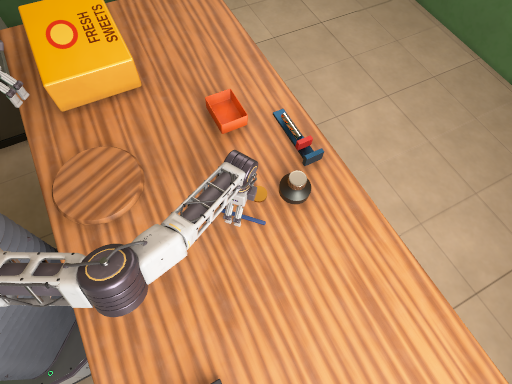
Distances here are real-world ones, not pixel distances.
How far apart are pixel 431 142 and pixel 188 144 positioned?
178.2 cm

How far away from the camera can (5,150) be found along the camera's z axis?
6.872 feet

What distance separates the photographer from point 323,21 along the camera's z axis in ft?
9.232

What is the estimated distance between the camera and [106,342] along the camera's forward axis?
3.030 feet

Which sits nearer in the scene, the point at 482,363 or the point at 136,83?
the point at 482,363

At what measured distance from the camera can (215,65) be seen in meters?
1.432

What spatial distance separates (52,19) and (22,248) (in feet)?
2.964

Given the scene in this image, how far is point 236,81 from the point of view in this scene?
4.577 feet

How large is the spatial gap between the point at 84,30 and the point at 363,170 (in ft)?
5.474

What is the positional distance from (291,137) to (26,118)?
3.271 feet

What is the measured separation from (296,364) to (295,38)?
2.475 m

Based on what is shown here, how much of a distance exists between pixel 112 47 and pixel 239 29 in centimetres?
58.3

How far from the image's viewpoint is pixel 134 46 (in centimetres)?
146.3

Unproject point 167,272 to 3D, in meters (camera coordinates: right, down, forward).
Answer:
(-0.269, 0.244, 1.019)

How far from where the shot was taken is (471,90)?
2.521 meters

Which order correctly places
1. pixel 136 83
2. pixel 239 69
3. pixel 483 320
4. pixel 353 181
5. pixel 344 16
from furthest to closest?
pixel 344 16 > pixel 483 320 > pixel 239 69 > pixel 136 83 > pixel 353 181

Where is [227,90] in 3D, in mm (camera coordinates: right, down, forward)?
(-110, -393, 1301)

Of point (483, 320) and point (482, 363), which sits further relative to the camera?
point (483, 320)

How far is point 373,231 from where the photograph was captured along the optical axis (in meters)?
1.112

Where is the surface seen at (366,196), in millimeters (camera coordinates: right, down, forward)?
(386, 16, 1172)

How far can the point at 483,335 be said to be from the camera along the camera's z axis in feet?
5.637

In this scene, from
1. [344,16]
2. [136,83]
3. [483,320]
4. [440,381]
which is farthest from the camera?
[344,16]

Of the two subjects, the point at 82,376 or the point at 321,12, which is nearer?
the point at 82,376
